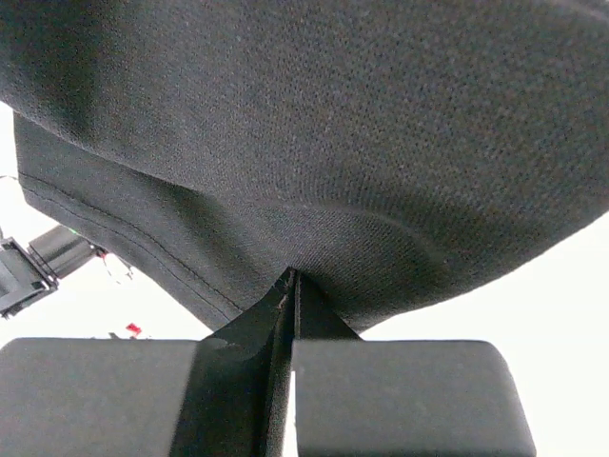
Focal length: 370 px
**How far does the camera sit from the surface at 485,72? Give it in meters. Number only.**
0.066

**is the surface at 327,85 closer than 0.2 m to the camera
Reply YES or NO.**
YES.

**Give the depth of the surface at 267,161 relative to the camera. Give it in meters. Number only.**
0.101

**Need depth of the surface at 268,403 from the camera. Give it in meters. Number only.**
0.062

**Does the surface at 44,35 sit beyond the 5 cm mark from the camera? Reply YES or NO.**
YES.

